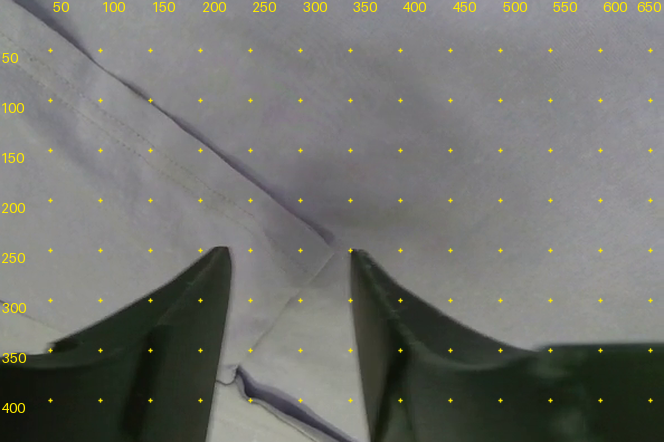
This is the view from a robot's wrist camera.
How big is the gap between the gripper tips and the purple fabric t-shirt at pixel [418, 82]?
approx. 0.073 meters
